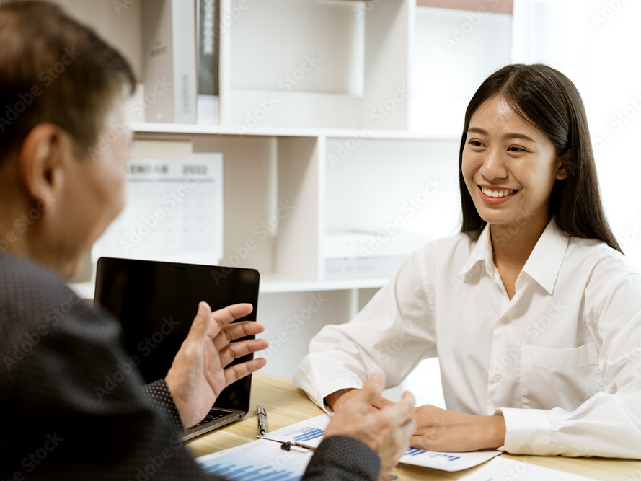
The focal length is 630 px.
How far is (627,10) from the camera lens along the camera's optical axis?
79.9 inches

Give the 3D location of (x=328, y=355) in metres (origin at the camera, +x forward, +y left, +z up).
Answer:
(1.43, -0.02, -0.26)

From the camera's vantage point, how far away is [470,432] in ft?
3.60

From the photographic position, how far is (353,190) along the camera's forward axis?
221cm

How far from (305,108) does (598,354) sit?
47.8 inches

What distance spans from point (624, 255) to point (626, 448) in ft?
1.43

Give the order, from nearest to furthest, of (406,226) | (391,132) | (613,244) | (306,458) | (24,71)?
(24,71)
(306,458)
(613,244)
(391,132)
(406,226)

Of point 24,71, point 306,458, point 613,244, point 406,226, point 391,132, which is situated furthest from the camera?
point 406,226

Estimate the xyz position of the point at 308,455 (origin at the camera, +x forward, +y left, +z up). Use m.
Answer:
(1.06, 0.02, -0.36)

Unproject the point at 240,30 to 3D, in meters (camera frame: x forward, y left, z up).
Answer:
(2.01, 0.25, 0.67)

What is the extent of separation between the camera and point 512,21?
233 centimetres

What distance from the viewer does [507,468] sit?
102 centimetres

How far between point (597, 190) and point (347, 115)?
98cm

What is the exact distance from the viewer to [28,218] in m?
0.61

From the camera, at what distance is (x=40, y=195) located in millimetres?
595

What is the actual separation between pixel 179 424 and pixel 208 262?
928mm

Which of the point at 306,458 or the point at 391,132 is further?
the point at 391,132

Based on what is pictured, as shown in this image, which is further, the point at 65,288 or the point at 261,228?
the point at 261,228

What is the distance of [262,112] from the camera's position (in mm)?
2043

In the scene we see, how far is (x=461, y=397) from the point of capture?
57.8 inches

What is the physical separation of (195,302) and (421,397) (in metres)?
1.40

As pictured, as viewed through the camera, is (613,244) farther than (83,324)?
Yes

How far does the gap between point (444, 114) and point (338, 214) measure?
536 mm
